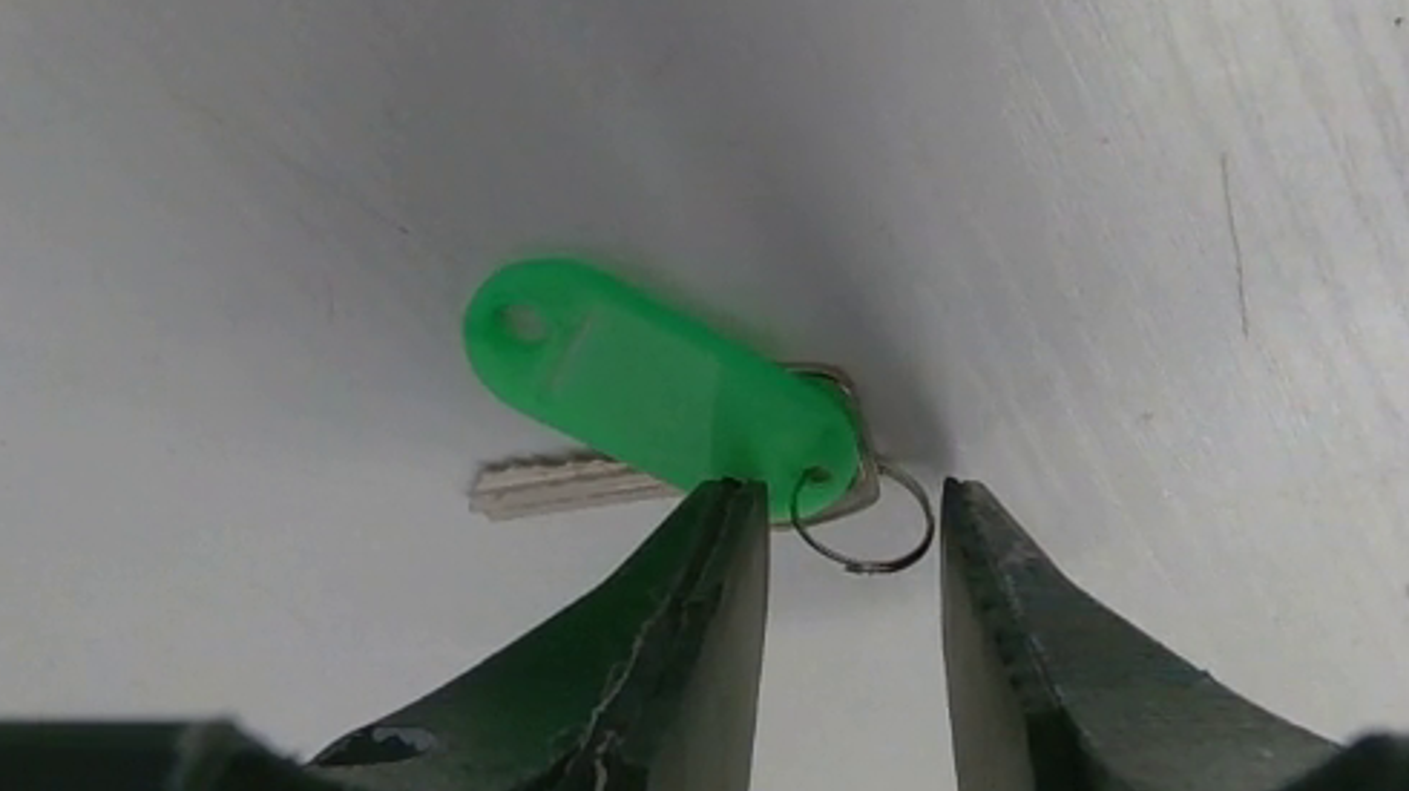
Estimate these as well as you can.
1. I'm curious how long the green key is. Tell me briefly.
Roughly 49 mm.
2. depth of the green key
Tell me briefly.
The green key sits about 145 mm away.
